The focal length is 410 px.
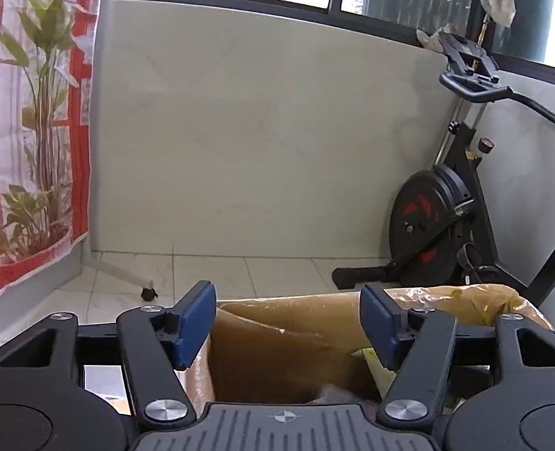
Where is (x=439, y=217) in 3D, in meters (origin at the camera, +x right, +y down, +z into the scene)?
(0.582, -0.023, 1.390)

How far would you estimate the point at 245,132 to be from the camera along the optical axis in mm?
1508

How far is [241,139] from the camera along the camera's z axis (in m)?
1.517

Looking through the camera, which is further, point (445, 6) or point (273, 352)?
point (445, 6)

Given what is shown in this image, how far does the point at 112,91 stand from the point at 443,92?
1360 mm

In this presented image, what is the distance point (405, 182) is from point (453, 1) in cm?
92.0

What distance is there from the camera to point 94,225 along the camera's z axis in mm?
1513

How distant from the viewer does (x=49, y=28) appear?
2.851ft

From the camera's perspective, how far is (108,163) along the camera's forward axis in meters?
1.428

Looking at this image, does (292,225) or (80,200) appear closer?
(80,200)

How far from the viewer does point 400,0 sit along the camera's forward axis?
5.118 ft

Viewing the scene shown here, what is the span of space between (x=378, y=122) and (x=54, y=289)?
1.404 m

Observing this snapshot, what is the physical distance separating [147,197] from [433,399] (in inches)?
61.39

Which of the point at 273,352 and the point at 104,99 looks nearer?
the point at 273,352

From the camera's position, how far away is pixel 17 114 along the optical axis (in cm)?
86.3

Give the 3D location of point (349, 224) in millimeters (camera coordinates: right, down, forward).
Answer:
(317, -2, 1796)

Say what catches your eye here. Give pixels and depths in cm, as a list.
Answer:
- box [294, 316]: 29.5 cm

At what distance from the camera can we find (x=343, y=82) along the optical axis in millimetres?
1508
